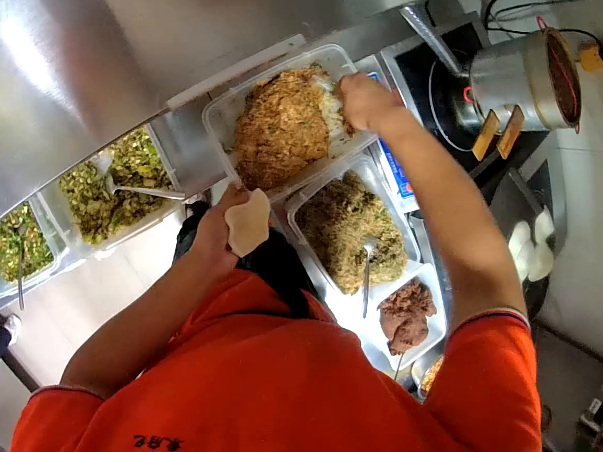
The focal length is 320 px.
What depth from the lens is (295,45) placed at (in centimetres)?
15.6

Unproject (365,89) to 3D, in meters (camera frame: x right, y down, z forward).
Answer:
(0.096, -0.187, 0.419)

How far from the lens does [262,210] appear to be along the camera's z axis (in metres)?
0.492

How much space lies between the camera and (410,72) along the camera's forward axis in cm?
57.1

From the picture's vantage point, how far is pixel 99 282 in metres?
1.278

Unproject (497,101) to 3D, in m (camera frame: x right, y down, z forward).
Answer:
(0.394, -0.218, 0.505)

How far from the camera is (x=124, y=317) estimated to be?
36.7cm

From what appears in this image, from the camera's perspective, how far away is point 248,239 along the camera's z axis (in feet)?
1.648

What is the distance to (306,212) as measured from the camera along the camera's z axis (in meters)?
0.647

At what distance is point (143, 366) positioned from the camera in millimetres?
335

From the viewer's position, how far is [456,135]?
622 mm
